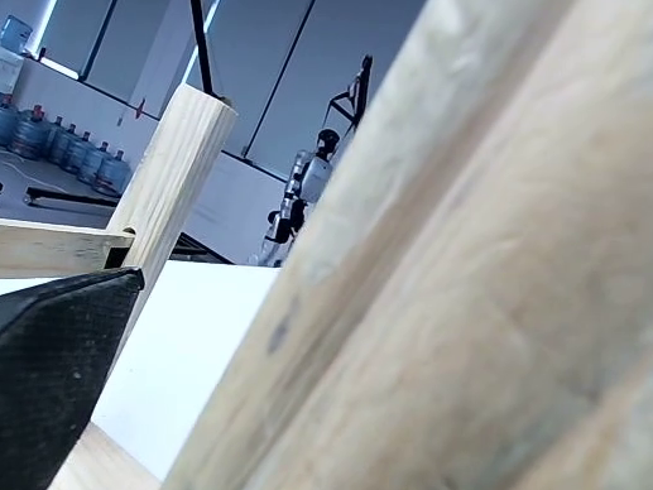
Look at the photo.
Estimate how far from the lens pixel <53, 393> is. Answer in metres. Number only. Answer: 0.068
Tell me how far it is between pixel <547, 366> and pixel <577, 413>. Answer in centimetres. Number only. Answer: 0.6
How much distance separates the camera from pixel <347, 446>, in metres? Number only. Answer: 0.061
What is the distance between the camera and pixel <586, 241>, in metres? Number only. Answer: 0.053
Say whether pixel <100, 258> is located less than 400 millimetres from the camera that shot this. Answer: Yes.
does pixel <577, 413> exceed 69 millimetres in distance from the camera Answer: No.
